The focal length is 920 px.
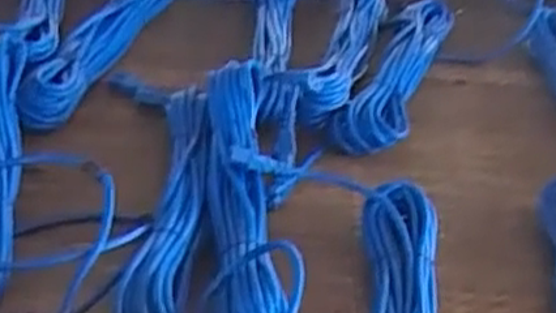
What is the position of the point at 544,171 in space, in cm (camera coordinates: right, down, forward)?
(29.1, 1.6, 98.5)

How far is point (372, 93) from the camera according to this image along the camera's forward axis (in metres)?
1.022

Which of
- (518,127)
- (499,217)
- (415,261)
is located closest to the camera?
(415,261)

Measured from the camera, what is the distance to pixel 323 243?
2.947ft

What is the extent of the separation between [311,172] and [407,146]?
134 mm

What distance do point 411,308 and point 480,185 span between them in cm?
26.4

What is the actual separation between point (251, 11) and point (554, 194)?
0.484 meters

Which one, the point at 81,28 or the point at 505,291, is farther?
the point at 81,28

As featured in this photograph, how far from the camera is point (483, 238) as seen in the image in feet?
2.981

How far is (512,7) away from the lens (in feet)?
4.532

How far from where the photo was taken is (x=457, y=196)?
96.4 centimetres

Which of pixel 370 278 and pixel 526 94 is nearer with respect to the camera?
pixel 370 278

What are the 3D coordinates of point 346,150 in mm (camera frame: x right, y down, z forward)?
(75, -6, 1003)

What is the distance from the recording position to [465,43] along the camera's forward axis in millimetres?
1359

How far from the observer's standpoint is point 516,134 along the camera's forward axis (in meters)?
1.040

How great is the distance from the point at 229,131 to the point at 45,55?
28.1 cm

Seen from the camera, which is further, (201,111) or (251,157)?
(201,111)

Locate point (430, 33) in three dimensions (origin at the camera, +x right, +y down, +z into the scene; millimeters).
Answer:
(191, -155, 1147)

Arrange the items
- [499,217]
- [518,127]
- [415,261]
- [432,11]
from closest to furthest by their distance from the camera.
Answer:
1. [415,261]
2. [499,217]
3. [518,127]
4. [432,11]

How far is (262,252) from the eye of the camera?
75.7 cm

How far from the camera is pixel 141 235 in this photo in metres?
0.818

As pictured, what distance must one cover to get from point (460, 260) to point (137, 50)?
1.699 ft

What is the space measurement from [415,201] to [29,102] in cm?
44.1
